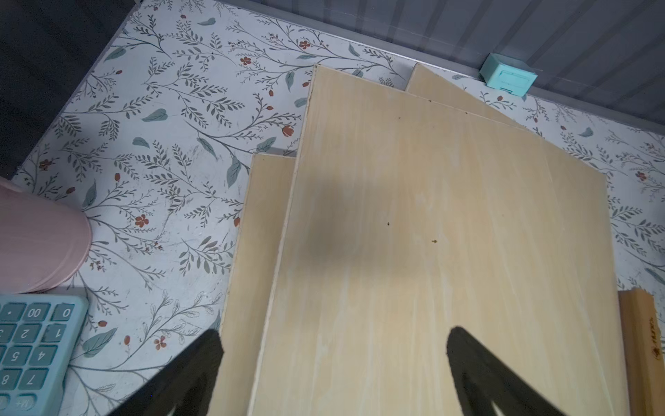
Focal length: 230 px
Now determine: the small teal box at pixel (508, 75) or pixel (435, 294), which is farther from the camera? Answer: the small teal box at pixel (508, 75)
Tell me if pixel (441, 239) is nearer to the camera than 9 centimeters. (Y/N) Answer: N
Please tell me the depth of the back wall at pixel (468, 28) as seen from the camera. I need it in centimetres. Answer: 35.2 centimeters
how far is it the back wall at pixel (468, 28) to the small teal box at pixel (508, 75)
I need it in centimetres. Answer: 8.9 centimeters
